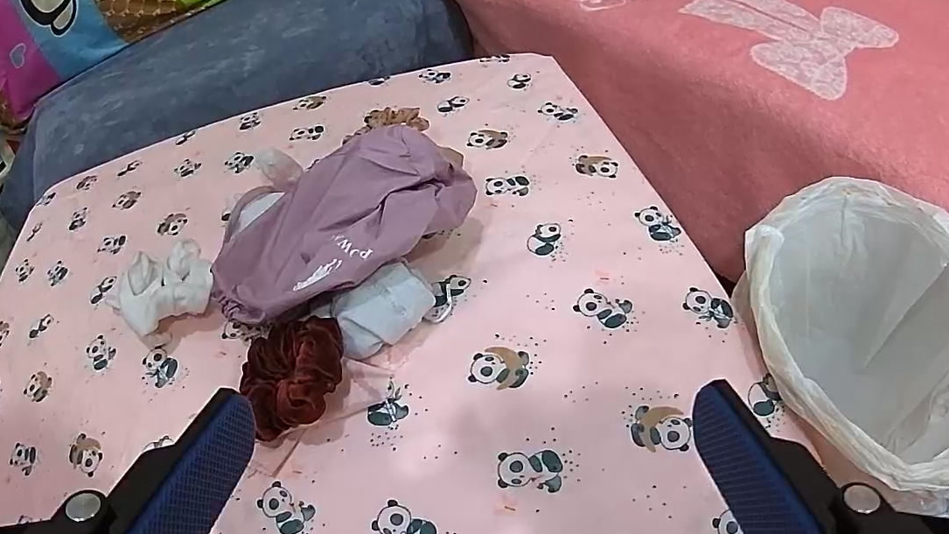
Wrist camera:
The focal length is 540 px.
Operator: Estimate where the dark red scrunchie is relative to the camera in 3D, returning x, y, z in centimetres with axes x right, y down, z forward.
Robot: (-10.4, 7.6, 29.4)
